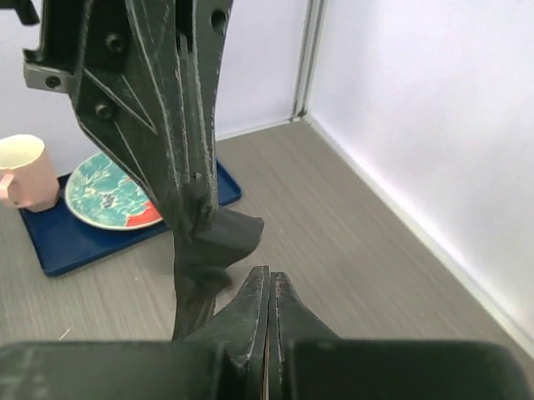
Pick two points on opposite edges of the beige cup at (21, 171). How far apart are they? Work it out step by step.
Real span: about 12.4 cm
Opposite edges: (10, 137), (35, 211)
Span in the image = sqrt((35 - 10)^2 + (211 - 137)^2) = 78 px
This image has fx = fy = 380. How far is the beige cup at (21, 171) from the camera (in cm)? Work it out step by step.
Depth = focal length * real span / span in the image = 380 * 12.4 / 78 = 60.4 cm
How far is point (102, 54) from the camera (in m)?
0.15
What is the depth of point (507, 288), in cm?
62.3
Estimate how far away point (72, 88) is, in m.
0.17
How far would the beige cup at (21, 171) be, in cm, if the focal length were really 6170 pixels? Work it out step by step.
Depth = focal length * real span / span in the image = 6170 * 12.4 / 78 = 980.9 cm
